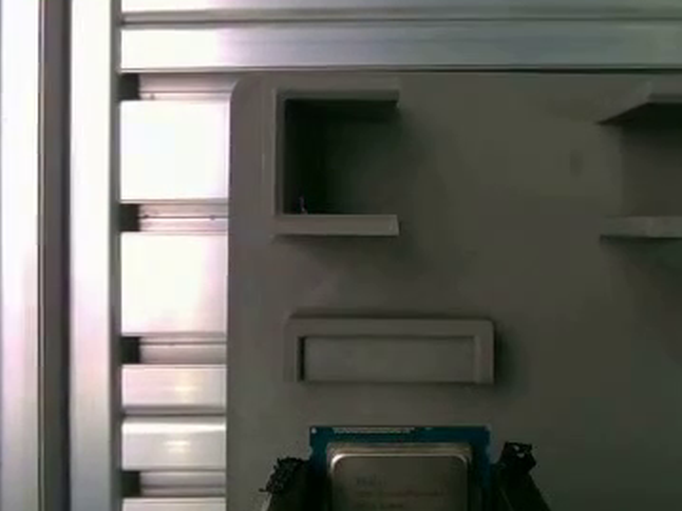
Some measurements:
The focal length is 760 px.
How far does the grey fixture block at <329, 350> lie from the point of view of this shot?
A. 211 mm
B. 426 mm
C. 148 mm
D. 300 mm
A

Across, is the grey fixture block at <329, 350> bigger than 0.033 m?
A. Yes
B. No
B

